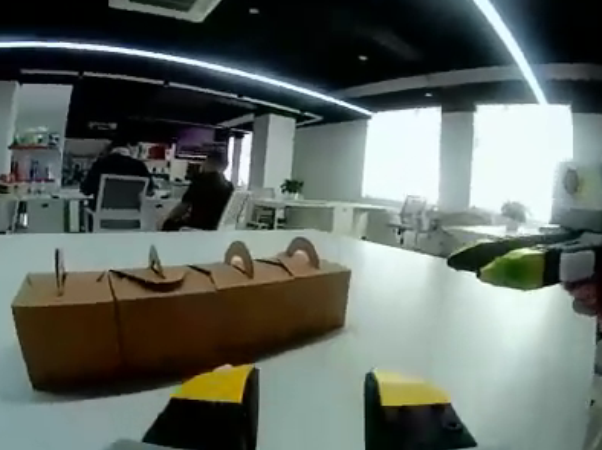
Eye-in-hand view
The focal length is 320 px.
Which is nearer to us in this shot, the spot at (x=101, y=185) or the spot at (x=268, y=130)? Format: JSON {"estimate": "spot at (x=101, y=185)"}
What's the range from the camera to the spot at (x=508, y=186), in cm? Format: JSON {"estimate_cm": 383}
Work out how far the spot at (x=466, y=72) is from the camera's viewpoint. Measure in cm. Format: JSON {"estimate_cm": 340}
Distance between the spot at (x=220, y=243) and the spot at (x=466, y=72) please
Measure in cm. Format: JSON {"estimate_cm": 393}
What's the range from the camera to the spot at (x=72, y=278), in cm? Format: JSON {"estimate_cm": 26}
